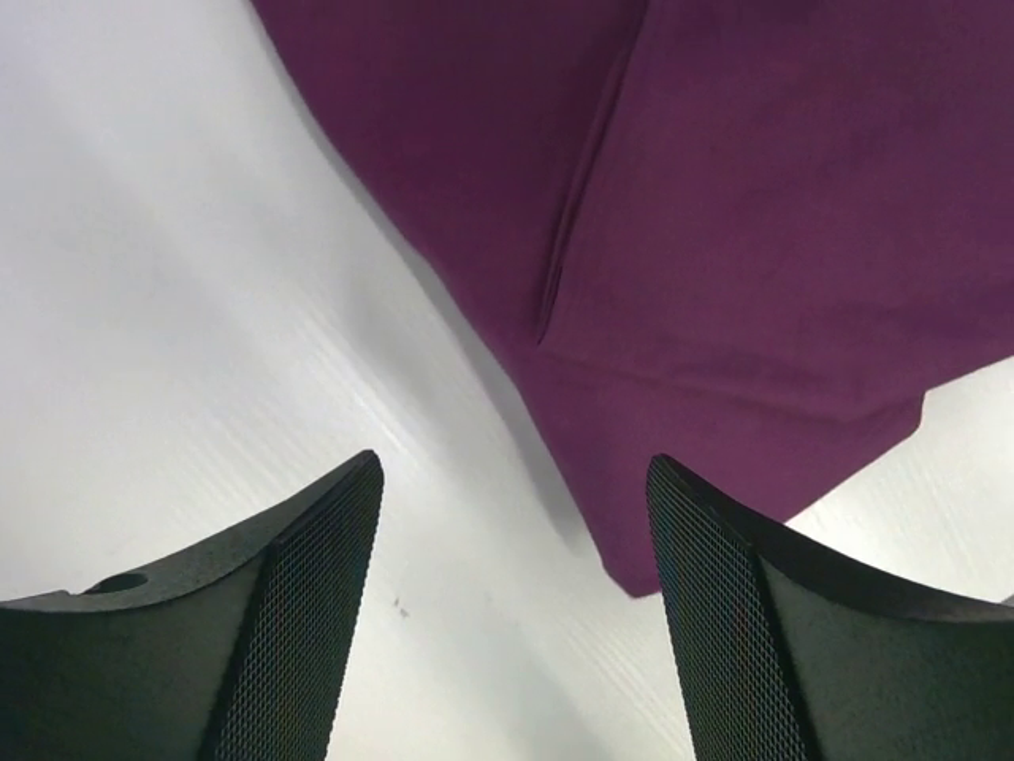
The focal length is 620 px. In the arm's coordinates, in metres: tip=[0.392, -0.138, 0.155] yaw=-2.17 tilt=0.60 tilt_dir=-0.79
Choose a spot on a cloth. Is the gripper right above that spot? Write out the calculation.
Cloth: pixel (716, 222)
Going straight down, the gripper lands at: (474, 348)
Error right in the image: about 0.088 m
Error up in the image: about 0.058 m
Image right, in the arm's axes = (cos(yaw), sin(yaw)) = (cos(-2.17), sin(-2.17)) = (-0.564, -0.826)
Image up, in the arm's axes = (-sin(yaw), cos(yaw)) = (0.826, -0.564)
Move = error right * image right + error up * image up = 0.088 * (-0.564, -0.826) + 0.058 * (0.826, -0.564) = (-0.002, -0.105) m
Goal = tip + move = (0.392, -0.138) + (-0.002, -0.105) = (0.390, -0.243) m
Length of the move = sqrt((-0.002)^2 + (-0.105)^2) = 0.105 m
Lined up (within 0.02 m)? 0.105 >= 0.02, so no
